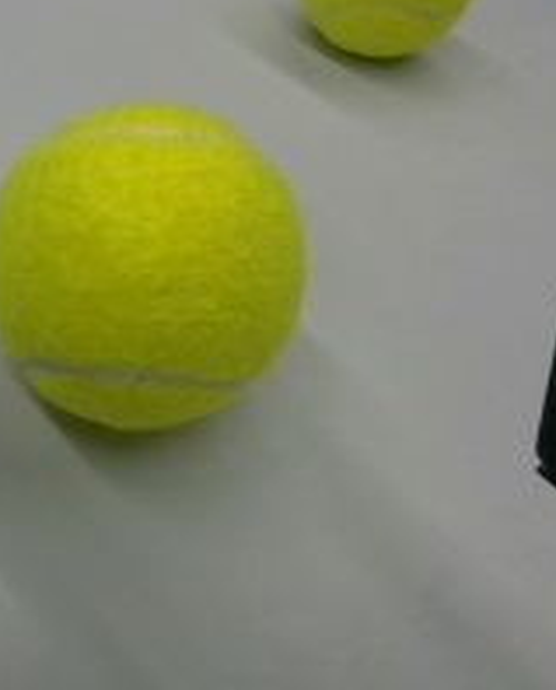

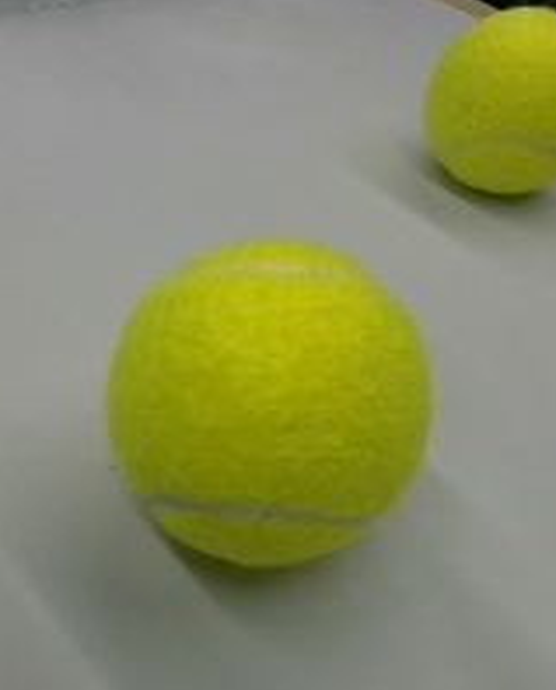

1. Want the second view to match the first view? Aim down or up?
down
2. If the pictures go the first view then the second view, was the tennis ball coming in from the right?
no
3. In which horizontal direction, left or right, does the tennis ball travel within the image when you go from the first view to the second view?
right
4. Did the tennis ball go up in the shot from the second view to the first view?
yes
